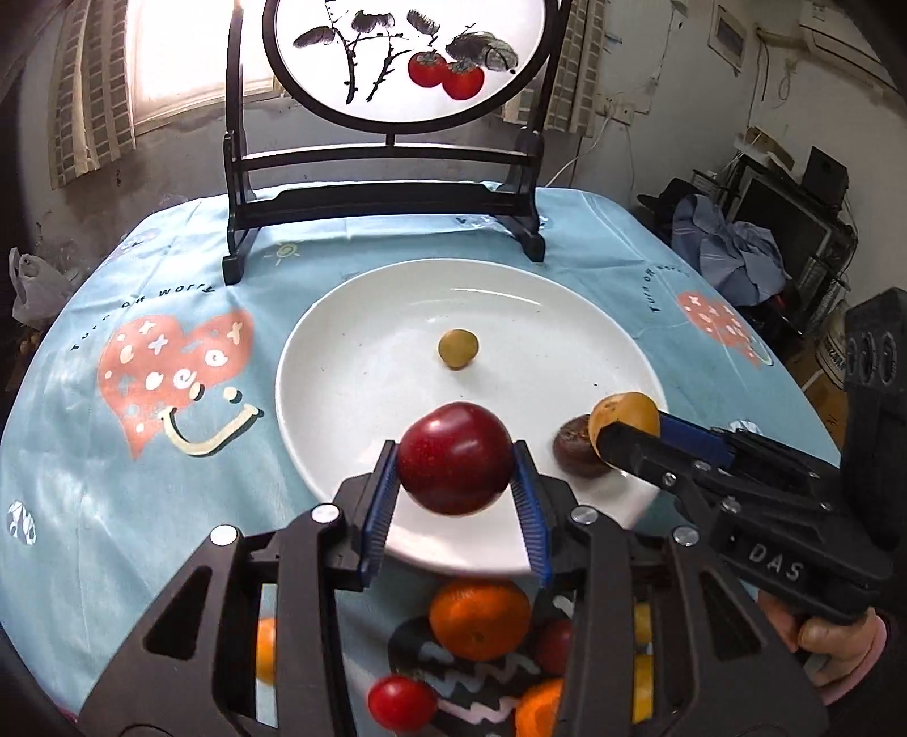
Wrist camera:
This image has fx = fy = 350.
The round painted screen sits 14.2 inches from the camera.
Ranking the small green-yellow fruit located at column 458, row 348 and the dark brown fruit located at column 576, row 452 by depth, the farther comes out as the small green-yellow fruit.
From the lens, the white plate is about 8.5 inches away.
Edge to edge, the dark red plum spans 1.5 inches.
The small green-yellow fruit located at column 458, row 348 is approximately 1.1 inches in width.
